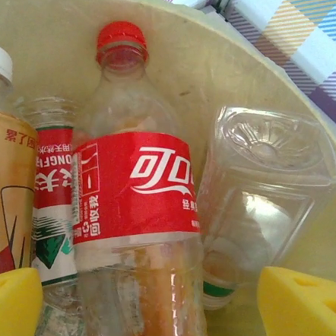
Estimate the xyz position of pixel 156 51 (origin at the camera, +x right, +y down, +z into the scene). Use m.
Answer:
(-0.008, -0.073, 0.186)

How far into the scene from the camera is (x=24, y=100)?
189 mm

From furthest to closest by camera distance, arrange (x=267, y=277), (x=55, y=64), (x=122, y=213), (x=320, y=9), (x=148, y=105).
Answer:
1. (x=320, y=9)
2. (x=55, y=64)
3. (x=148, y=105)
4. (x=122, y=213)
5. (x=267, y=277)

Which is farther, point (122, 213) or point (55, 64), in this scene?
point (55, 64)

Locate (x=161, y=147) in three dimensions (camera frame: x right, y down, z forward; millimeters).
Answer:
(-3, -9, 138)

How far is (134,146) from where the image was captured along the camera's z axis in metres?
0.136

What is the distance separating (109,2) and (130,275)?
141 millimetres

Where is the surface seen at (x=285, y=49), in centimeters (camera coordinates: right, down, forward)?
(25.9, -26.3, 67.8)

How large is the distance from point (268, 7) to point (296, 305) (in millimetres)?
718

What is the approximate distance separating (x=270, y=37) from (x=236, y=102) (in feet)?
1.911

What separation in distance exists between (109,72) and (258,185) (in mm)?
103

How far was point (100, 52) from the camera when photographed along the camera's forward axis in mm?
172

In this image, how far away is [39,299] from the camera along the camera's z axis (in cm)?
8.9

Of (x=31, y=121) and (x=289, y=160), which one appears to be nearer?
(x=289, y=160)

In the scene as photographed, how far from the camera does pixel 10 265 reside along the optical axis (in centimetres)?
11.7

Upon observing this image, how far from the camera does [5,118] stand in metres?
0.131

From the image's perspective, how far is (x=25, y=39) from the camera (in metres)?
0.158

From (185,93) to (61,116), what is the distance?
3.37 inches

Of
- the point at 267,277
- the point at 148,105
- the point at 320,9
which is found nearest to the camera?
the point at 267,277

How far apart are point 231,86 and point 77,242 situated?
130 mm

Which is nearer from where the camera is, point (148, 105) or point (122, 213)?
point (122, 213)

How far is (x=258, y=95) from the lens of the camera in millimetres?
184

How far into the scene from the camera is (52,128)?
18.1 cm
